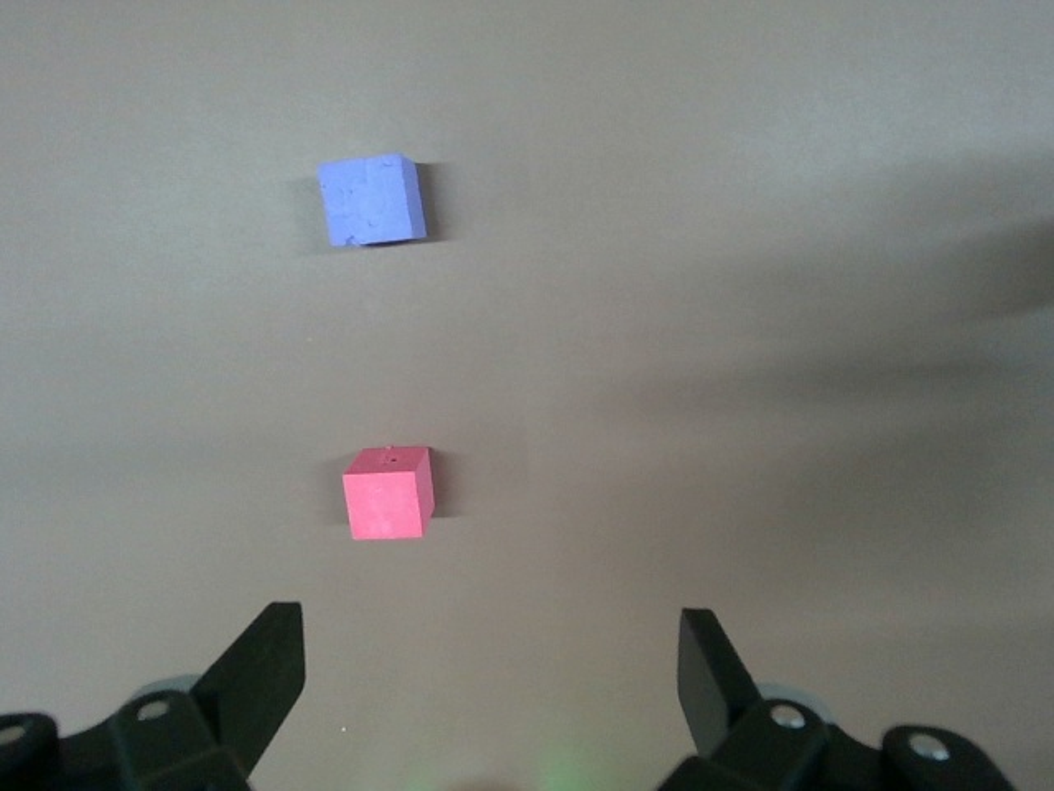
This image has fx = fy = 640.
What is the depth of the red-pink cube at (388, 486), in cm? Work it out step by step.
Real size ~ 8.0 cm
Edge pixels: (388, 447), (388, 539)
Size in pixels = 539 - 447 = 92 px
Distance = focal length * real size / size in pixels = 640 * 8.0 / 92 = 55.7 cm
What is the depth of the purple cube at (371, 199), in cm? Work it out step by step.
Real size ~ 6.0 cm
Edge pixels: (367, 158), (377, 244)
Size in pixels = sqrt((377 - 367)**2 + (244 - 158)**2) = 87 px
Distance = focal length * real size / size in pixels = 640 * 6.0 / 87 = 44.1 cm
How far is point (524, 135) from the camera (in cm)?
49.9
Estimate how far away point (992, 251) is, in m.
0.514
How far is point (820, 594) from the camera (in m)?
0.599
